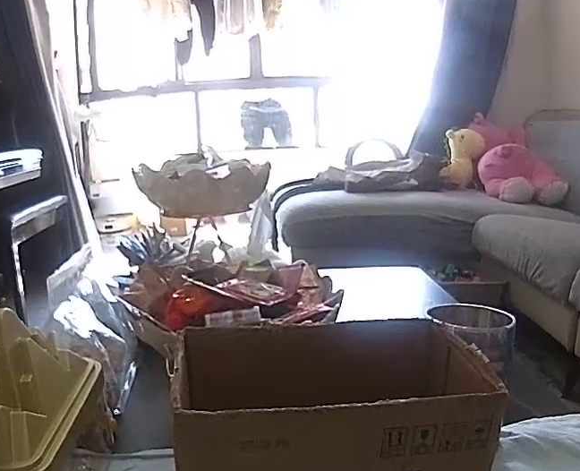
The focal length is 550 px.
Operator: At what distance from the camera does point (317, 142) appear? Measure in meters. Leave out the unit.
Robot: 4.448
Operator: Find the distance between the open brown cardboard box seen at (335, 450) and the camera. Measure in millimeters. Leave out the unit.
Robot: 342
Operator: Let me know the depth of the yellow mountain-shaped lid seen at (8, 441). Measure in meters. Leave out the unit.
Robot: 0.339
